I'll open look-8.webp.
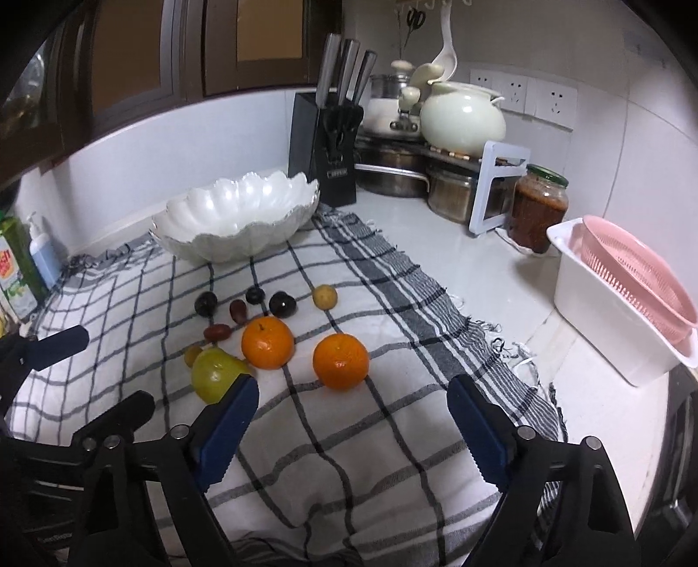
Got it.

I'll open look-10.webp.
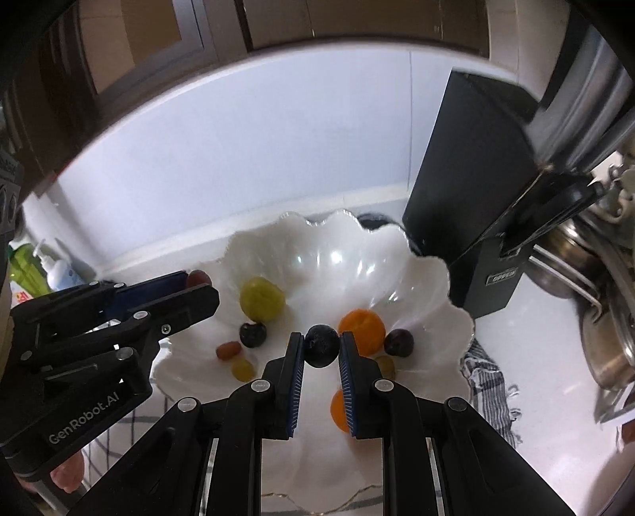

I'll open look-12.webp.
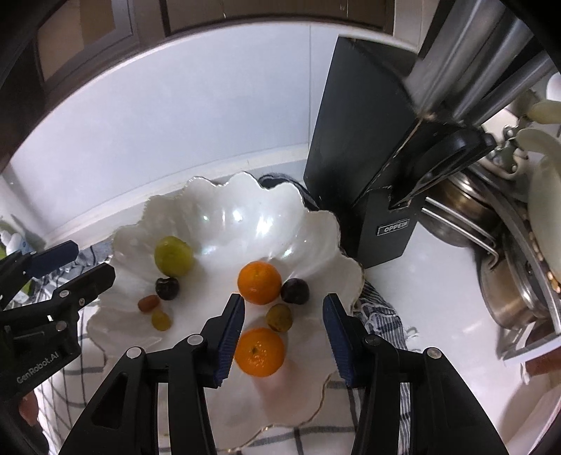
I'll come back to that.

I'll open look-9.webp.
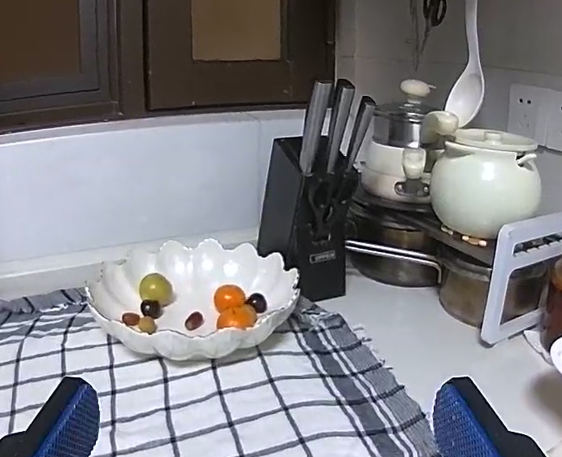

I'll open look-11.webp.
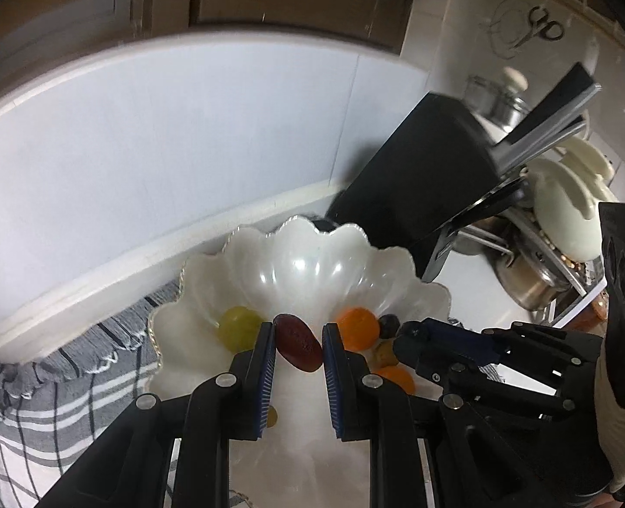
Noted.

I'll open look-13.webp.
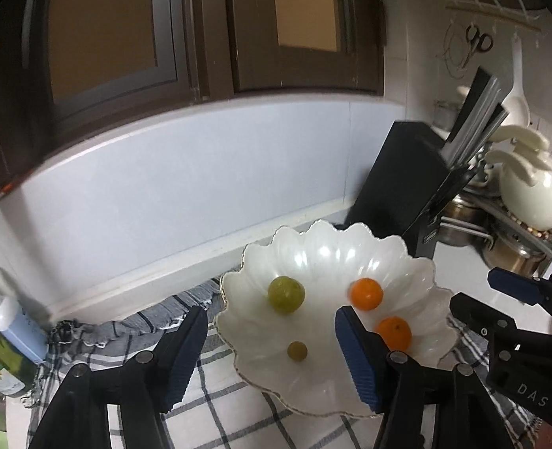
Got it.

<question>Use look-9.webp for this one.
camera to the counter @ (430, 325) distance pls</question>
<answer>672 mm.</answer>
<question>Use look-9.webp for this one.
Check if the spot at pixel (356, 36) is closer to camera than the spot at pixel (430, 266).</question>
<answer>No.</answer>
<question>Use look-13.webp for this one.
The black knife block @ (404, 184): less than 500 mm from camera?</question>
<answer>Yes.</answer>
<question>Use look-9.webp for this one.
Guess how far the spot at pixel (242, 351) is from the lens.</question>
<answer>609 mm.</answer>
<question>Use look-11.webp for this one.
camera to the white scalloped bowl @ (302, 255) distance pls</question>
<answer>288 mm.</answer>
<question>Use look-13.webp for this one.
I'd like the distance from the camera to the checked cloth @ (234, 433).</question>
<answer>179 mm.</answer>
